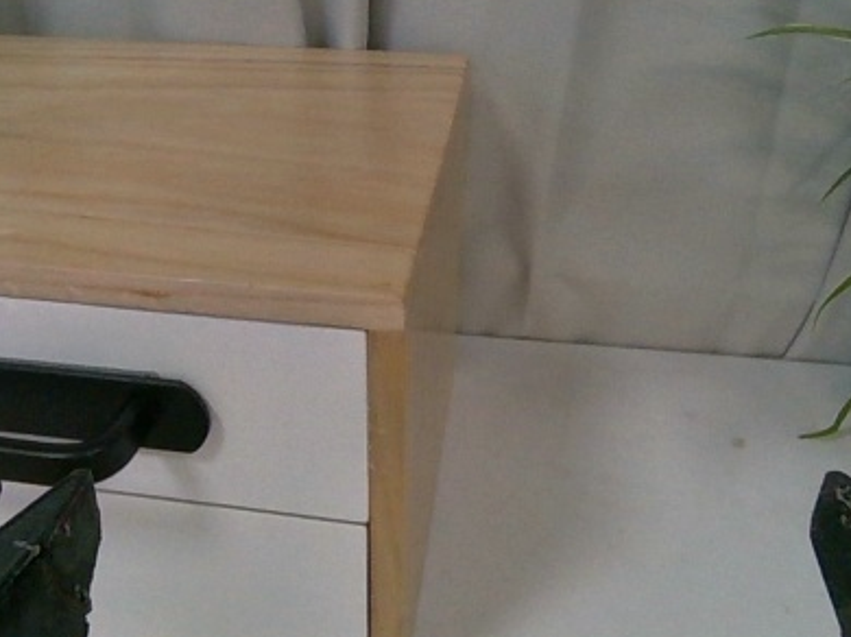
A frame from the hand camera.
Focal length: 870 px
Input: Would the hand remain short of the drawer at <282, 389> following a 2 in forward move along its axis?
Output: yes
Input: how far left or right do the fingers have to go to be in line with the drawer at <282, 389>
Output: 1.4 in to the left
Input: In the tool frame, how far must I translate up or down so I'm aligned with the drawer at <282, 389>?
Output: 3.7 in down
